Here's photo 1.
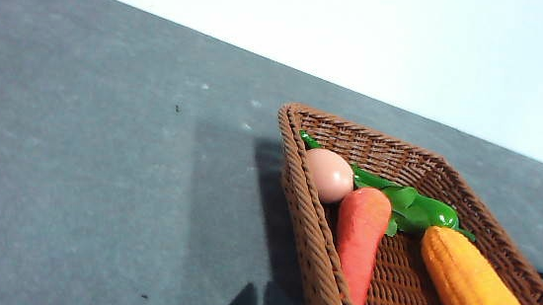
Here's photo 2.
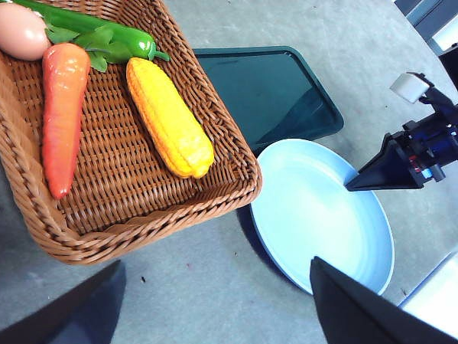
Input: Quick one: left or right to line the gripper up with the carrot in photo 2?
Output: left
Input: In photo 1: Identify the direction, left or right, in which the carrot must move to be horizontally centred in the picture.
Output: left
